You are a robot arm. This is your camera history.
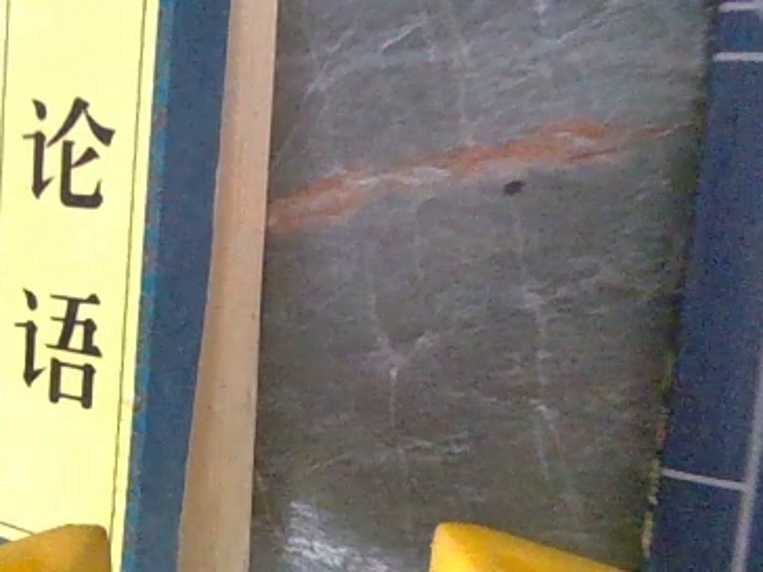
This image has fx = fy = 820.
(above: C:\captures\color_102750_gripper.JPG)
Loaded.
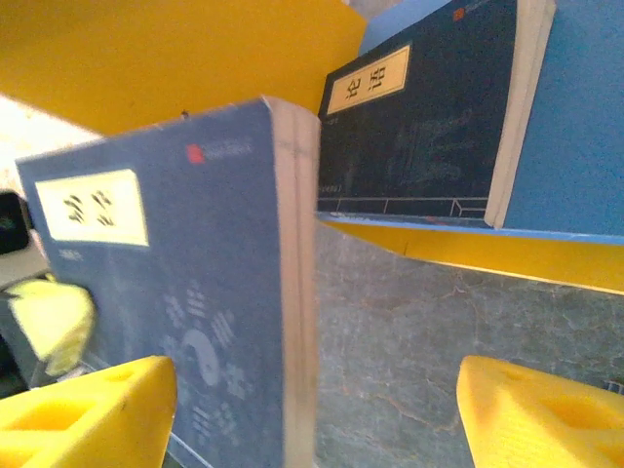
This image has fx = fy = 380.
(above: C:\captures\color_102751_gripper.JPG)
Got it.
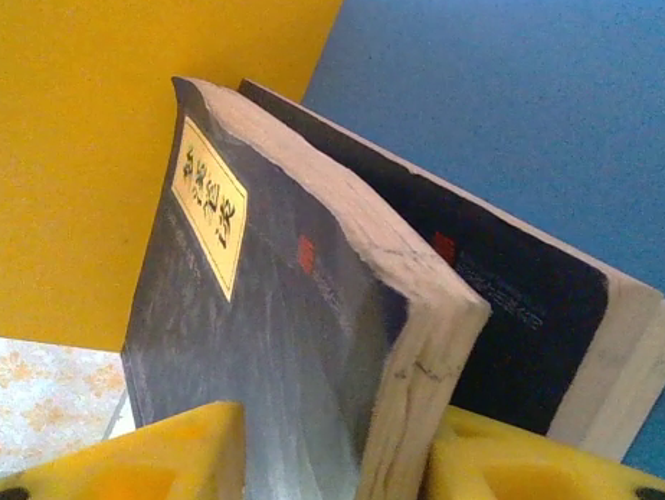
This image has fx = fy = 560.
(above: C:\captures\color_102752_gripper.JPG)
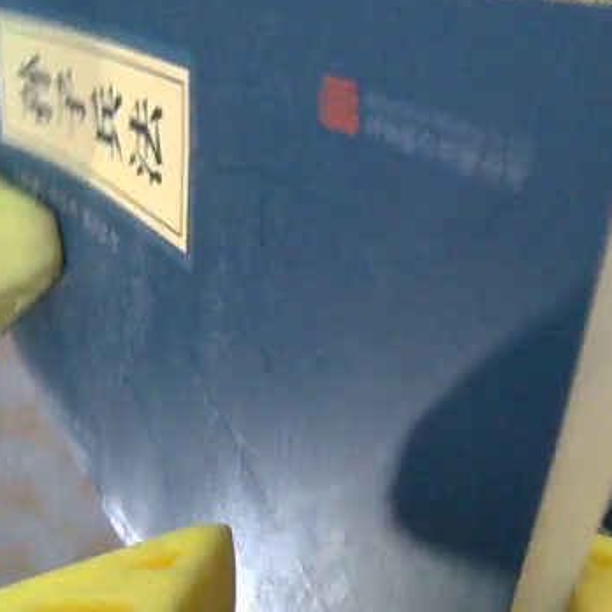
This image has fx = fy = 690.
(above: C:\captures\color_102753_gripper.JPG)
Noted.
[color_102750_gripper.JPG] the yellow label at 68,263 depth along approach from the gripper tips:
4.0 cm.
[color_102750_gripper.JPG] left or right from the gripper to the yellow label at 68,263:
Left.
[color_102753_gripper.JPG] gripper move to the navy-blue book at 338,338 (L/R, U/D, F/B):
0.6 cm to the left, then 3.0 cm up, then 0.6 cm forward.
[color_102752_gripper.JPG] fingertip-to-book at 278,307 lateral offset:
0.9 cm to the left.
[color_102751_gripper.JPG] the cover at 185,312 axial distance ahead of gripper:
4.4 cm.
